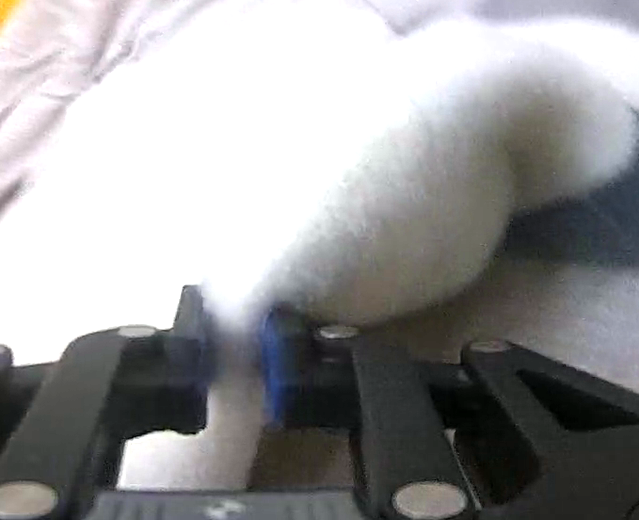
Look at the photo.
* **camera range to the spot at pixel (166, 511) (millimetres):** 60
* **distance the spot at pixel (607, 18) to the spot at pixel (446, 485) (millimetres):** 258
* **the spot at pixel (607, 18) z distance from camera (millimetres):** 266
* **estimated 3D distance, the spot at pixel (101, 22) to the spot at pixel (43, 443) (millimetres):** 752
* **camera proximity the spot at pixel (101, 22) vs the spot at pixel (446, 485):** spot at pixel (446, 485)
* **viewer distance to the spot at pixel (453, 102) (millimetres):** 160
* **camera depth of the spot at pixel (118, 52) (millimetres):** 710
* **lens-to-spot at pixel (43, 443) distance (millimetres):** 68
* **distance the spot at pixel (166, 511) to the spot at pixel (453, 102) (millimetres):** 125
